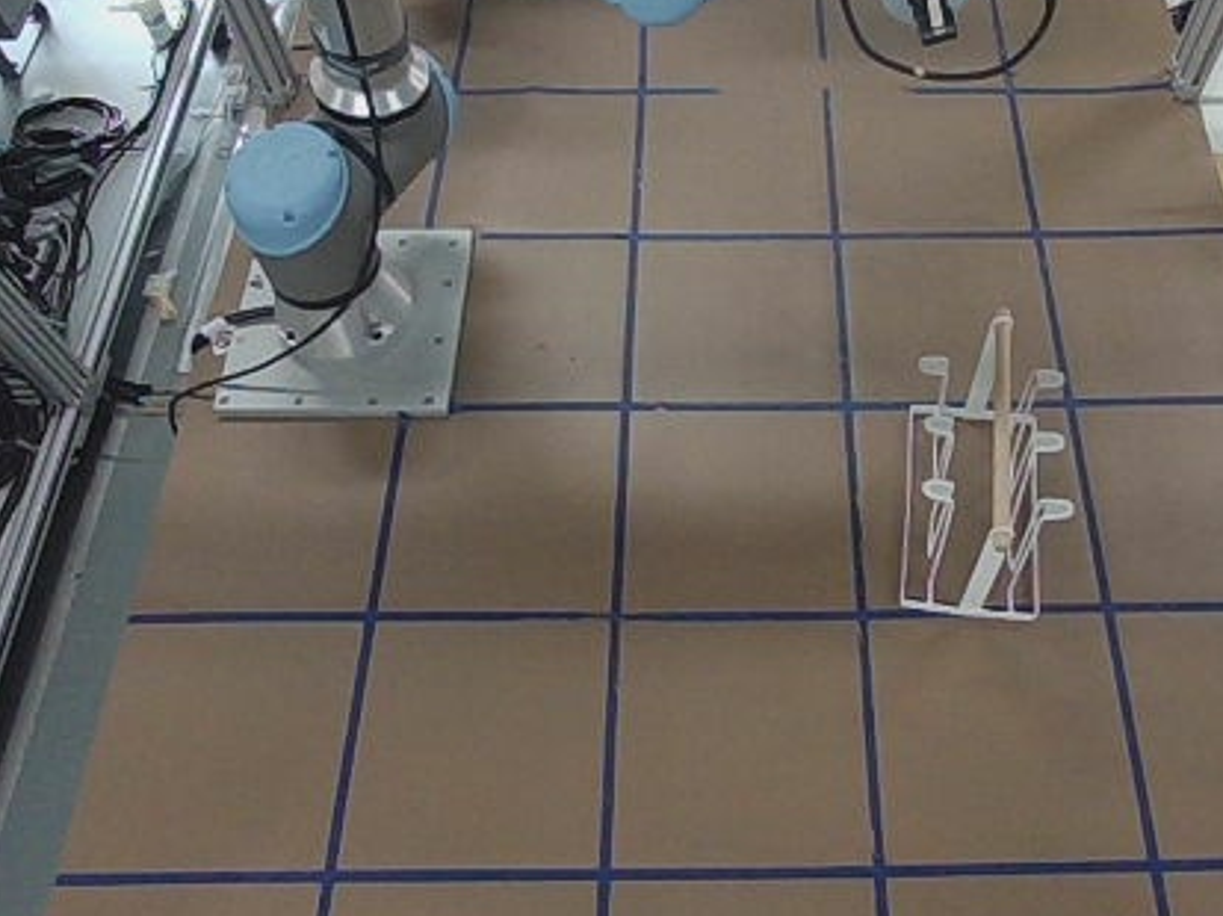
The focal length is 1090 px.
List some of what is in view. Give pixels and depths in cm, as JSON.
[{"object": "white wire cup rack", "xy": [967, 515], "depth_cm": 111.2}]
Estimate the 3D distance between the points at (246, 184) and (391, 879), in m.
0.65
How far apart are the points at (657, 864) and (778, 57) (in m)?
1.03
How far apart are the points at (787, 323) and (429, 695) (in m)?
0.55
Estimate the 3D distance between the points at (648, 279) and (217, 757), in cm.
66.7
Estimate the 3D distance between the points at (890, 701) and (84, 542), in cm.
164.7
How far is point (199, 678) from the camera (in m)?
1.03
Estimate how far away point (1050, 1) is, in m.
1.50
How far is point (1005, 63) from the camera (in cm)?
143.5
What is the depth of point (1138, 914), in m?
0.93
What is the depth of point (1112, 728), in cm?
100.4
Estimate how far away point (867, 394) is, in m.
1.19
